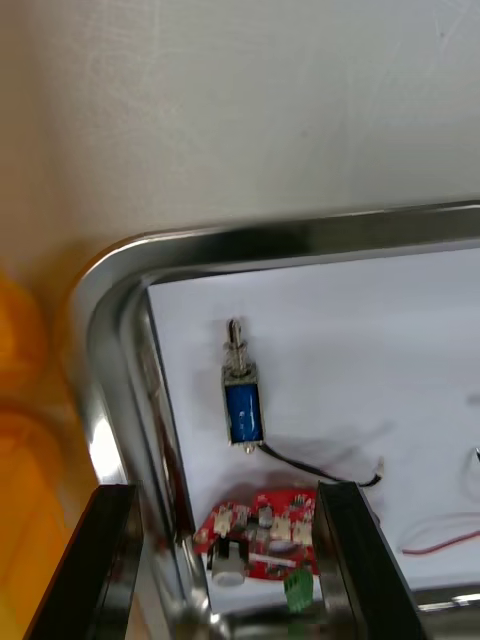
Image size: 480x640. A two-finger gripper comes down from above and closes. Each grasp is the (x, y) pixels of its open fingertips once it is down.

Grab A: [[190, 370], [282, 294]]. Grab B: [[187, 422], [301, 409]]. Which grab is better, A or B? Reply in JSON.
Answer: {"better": "B", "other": "slips"}

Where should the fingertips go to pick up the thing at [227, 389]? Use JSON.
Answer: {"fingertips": [[192, 381], [283, 369]]}

